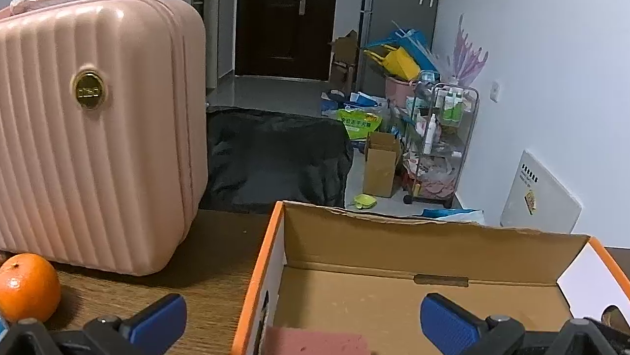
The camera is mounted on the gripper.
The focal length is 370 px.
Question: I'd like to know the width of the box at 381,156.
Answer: 0.172m.

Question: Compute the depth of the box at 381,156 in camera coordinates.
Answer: 1.932m.

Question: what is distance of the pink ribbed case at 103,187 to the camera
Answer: 0.246m.

